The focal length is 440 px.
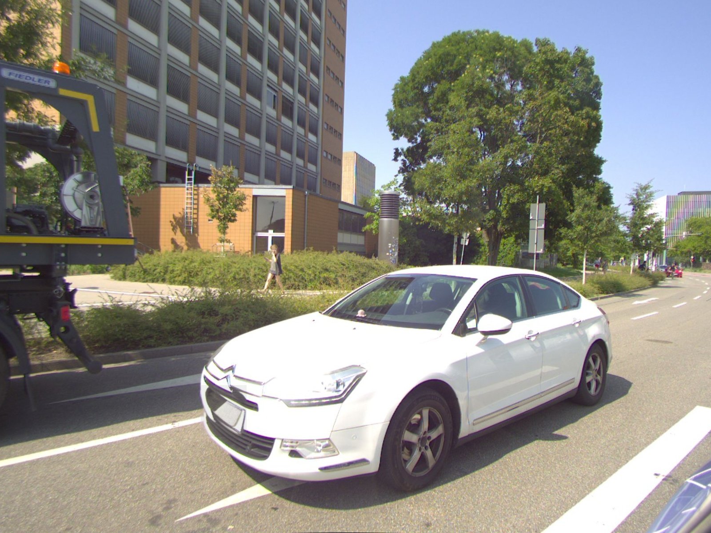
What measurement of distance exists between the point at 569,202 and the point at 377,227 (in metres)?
15.3

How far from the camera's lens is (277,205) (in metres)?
29.0

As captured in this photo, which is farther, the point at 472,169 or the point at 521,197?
the point at 521,197

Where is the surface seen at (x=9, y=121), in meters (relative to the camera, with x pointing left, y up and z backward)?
(3.95, 1.59, -4.93)

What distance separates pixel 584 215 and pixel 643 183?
41.6ft

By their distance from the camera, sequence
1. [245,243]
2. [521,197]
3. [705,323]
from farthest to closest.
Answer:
1. [521,197]
2. [245,243]
3. [705,323]

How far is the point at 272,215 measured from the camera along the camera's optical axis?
28.3m

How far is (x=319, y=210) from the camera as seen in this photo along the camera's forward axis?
92.3ft

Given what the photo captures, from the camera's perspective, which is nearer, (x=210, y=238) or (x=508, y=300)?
(x=508, y=300)

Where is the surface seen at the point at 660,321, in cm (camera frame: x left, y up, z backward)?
(-813, -140, -1195)

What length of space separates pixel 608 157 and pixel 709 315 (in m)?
21.7

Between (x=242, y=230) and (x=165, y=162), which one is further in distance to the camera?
(x=165, y=162)

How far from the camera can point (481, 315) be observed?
164 inches

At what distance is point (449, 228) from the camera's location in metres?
13.1

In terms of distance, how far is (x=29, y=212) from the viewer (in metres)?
5.36

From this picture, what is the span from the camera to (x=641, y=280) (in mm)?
27667

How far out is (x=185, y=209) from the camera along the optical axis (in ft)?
86.9

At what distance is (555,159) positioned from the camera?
1188 inches

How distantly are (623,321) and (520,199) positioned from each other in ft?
62.2

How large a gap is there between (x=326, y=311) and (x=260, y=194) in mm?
22495

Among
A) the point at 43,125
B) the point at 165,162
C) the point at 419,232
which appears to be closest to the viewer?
the point at 43,125

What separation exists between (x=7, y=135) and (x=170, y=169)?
3080cm

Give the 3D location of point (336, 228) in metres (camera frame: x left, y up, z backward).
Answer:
(1.32, 2.58, -30.67)
